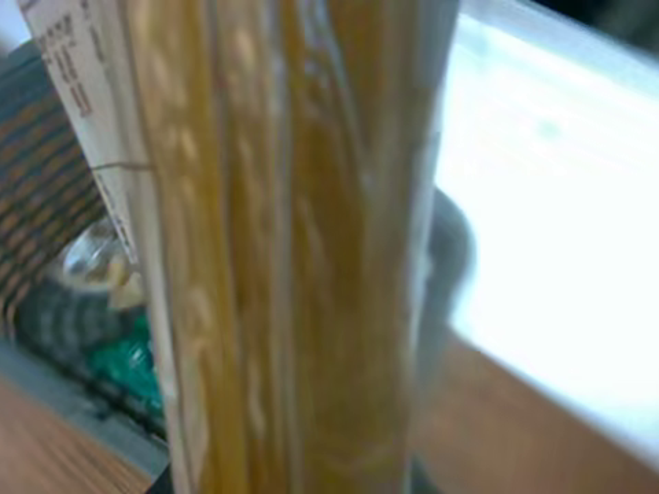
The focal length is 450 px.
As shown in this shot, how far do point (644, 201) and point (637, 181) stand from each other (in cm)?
2.0

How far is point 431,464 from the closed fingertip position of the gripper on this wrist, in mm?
519

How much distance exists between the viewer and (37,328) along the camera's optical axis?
484 millimetres

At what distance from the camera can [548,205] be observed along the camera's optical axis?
0.429 meters

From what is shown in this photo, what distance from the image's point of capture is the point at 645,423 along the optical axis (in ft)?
1.861

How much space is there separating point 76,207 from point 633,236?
22.27 inches

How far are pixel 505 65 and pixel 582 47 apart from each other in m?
0.053

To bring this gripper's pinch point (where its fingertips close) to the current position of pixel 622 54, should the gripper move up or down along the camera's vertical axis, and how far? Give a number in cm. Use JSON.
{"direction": "up", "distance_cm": 17.7}

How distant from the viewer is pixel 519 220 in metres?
0.459

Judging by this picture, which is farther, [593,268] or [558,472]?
[558,472]

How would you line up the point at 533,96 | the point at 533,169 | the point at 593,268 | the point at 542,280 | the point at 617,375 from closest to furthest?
1. the point at 533,96
2. the point at 533,169
3. the point at 593,268
4. the point at 542,280
5. the point at 617,375

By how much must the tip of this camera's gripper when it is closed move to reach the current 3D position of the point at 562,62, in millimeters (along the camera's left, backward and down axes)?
(-182, -252, -174)

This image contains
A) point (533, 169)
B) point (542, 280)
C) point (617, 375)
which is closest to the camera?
point (533, 169)

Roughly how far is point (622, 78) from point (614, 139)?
46 mm

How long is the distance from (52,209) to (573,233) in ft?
1.748

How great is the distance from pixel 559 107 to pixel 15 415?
61.4 cm

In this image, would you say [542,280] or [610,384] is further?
[610,384]

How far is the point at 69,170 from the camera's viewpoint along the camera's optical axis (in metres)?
0.462

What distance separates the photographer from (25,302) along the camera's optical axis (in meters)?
0.483

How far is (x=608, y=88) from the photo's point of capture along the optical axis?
1.111ft

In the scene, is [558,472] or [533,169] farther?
[558,472]

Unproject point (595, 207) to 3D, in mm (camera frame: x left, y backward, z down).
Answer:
(-234, -407, -35)

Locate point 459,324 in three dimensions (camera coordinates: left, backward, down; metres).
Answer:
(-0.179, -0.630, 0.108)

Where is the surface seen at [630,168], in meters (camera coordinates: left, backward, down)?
(-0.239, -0.368, -0.063)

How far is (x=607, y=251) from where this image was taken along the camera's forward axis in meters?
0.431

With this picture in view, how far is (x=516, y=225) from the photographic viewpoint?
18.25 inches

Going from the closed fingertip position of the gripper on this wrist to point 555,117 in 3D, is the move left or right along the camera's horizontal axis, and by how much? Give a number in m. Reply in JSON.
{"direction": "right", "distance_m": 0.189}
